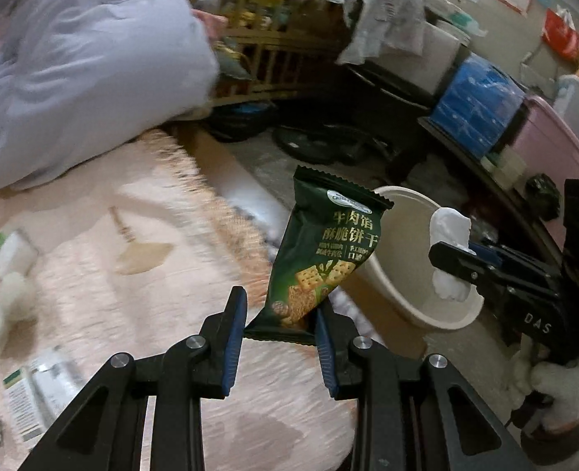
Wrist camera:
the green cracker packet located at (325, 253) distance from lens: 108 mm
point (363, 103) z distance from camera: 1252 mm
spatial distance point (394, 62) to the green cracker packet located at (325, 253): 1234 mm
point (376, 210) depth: 119 mm
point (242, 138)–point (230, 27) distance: 543 mm
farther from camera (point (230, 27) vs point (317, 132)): point (317, 132)
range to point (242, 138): 1136 mm
